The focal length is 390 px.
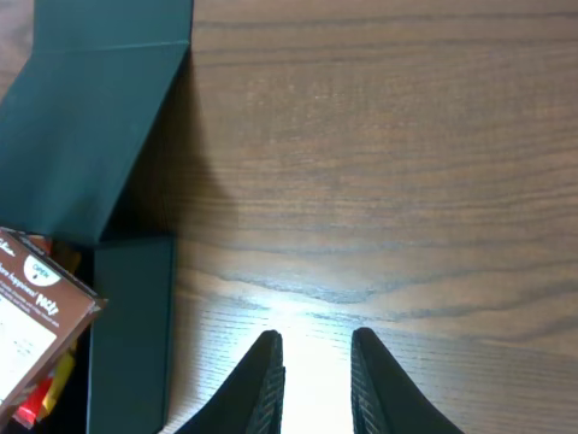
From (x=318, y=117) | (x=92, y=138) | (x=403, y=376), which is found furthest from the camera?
(x=92, y=138)

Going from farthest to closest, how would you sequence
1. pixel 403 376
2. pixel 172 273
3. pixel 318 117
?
pixel 172 273 > pixel 318 117 > pixel 403 376

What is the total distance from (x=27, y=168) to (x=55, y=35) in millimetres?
158

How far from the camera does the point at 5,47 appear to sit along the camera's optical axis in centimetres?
44.0

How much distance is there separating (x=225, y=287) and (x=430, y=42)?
24.2 cm

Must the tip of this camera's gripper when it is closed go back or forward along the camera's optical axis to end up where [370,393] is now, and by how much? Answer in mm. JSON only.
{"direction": "back", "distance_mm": 28}

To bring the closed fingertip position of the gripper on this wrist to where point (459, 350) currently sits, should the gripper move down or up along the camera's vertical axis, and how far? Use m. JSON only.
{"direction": "down", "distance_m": 0.055}

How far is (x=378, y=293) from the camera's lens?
277 millimetres

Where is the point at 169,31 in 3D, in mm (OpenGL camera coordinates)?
(-103, 161, -344)

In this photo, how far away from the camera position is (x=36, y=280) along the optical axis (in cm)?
24.6

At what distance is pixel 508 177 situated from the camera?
0.238 metres

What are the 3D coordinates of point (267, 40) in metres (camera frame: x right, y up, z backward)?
(-0.016, 0.138, -0.306)

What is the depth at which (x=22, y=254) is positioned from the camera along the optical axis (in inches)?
9.77

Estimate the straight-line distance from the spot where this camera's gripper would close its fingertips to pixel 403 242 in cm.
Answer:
18.9

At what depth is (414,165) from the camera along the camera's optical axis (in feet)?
0.862

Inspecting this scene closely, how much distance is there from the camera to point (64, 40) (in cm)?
39.8

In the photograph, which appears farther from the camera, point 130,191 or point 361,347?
point 130,191

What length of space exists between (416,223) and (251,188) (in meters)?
0.132

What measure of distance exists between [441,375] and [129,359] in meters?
0.237

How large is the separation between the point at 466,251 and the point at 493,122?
8.5 cm

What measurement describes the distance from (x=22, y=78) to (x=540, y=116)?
459mm

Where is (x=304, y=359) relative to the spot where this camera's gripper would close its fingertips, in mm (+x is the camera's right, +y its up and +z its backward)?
(7, -76, -208)

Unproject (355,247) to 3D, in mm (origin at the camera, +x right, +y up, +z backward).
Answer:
(49, -22, -282)

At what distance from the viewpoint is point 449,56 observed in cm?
25.0

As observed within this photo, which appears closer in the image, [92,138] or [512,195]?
[512,195]

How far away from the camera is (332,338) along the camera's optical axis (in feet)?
0.959

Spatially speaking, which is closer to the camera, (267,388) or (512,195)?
(267,388)
